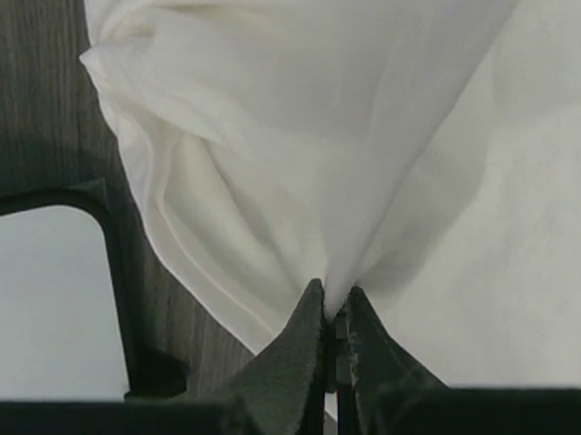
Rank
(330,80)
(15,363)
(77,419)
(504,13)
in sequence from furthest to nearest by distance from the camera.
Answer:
(15,363) > (330,80) > (504,13) > (77,419)

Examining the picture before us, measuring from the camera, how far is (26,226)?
0.254 meters

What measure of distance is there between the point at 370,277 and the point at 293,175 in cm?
5.2

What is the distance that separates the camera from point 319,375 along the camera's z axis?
0.305ft

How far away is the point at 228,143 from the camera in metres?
0.210

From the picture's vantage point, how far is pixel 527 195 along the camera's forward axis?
0.194 meters

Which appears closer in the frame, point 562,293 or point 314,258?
point 562,293

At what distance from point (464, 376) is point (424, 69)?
0.127 m

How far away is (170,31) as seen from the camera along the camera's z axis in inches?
7.74

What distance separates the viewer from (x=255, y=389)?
3.34 inches

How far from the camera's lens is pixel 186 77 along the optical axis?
0.198m

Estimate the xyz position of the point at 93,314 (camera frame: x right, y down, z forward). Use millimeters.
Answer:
(-87, 43, 289)

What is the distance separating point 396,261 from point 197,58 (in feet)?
0.324

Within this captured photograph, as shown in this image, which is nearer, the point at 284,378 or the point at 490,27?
the point at 284,378

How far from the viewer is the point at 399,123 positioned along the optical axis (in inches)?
7.46

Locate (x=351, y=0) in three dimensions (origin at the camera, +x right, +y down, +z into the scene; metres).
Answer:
(0.018, -0.063, 0.182)

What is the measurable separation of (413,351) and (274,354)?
0.531 ft

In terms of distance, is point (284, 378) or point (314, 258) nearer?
point (284, 378)

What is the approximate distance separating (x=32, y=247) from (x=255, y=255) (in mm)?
90

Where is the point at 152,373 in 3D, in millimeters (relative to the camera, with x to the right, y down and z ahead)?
(-69, 79, 326)

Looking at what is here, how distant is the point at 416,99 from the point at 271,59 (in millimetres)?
46

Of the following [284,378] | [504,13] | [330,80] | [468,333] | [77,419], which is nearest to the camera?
[77,419]

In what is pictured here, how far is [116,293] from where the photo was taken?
0.290 meters
